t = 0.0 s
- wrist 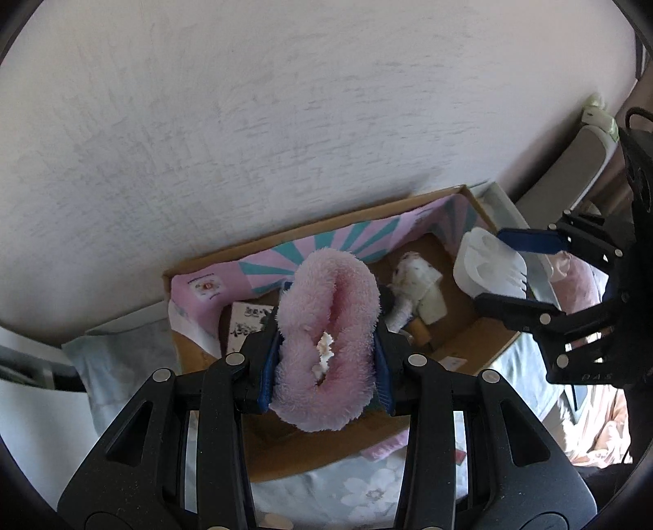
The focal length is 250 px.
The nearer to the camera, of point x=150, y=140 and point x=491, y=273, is point x=150, y=140.
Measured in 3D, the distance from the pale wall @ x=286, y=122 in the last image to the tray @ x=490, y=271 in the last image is 16.3 centimeters.
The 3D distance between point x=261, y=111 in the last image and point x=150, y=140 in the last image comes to 6.5 centimeters.
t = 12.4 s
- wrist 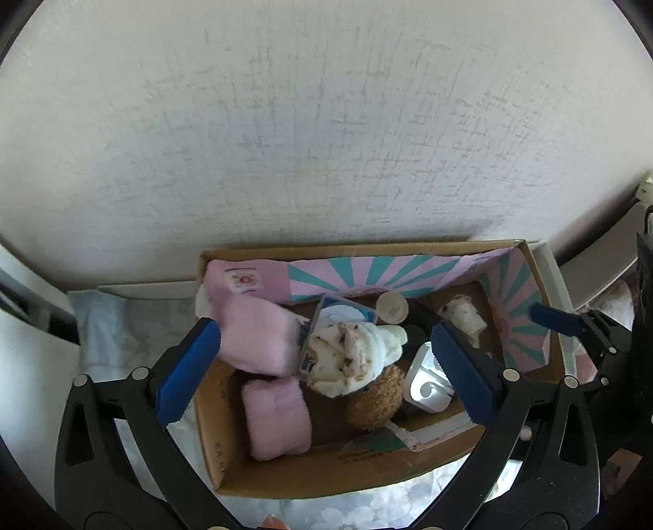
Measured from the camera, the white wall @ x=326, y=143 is 12.9 centimeters away.
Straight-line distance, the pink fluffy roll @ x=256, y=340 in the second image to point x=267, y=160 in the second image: 13.6 centimeters.
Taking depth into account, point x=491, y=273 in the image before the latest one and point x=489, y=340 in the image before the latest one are 10.2 centimeters apart.
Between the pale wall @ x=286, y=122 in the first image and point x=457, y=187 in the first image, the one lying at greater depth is point x=457, y=187 in the first image.
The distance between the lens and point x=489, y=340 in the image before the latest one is 19.8 centimeters.
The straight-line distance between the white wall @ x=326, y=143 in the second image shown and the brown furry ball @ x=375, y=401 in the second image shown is 19.2 centimeters.
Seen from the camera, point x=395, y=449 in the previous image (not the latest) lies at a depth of 18.8 centimeters.
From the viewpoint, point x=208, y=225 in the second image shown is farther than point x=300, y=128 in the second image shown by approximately 5.1 centimeters.
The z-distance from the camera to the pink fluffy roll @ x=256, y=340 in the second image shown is 18.9 centimeters.
